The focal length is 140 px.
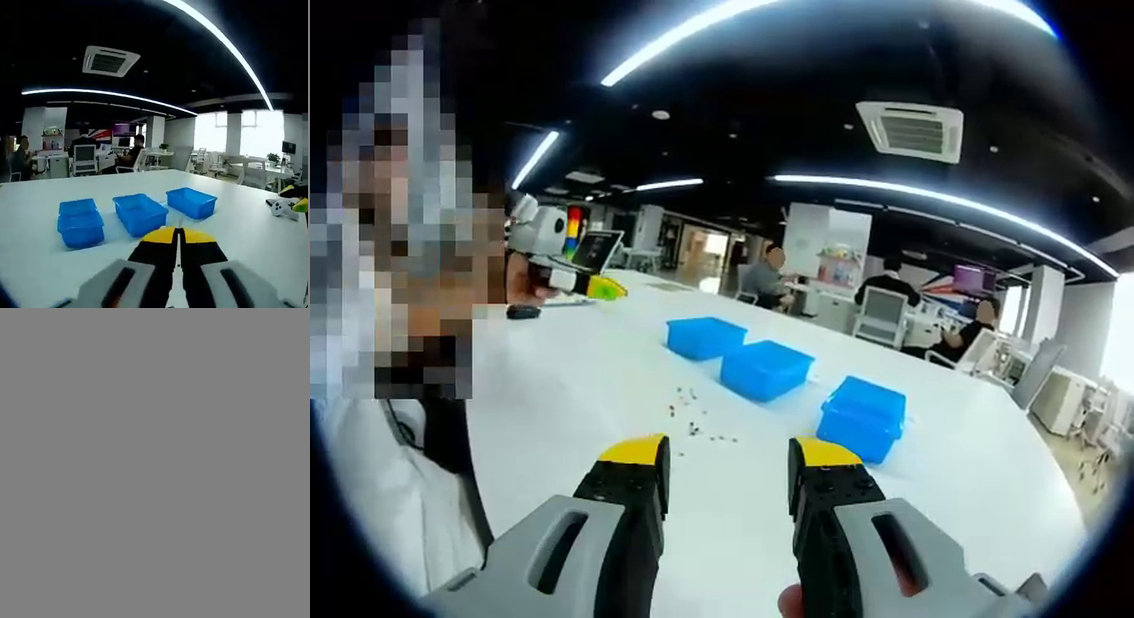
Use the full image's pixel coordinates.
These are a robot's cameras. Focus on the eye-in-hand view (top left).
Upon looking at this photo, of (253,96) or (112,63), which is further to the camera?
(253,96)

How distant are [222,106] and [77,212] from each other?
4909mm

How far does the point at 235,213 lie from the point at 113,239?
435 millimetres

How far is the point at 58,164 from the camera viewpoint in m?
2.482

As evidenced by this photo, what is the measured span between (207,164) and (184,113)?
223.6 centimetres

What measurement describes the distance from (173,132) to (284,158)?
4.484 m

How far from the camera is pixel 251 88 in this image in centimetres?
257.9

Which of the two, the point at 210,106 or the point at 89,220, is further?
the point at 210,106

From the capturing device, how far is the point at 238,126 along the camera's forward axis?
3.828 m

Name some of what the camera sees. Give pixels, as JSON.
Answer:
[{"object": "white table", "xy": [24, 212]}]

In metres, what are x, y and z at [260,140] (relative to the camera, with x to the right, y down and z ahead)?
(3.244, -0.492, 3.218)

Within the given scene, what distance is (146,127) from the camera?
5.267 m

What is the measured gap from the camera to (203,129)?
484.1 cm

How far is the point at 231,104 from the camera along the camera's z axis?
12.188ft

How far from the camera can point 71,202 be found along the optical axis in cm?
37.8

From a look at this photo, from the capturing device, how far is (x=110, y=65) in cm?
208.9

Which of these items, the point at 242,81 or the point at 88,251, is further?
the point at 242,81

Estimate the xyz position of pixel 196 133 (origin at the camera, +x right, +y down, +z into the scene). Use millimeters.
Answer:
(1644, -808, 5074)
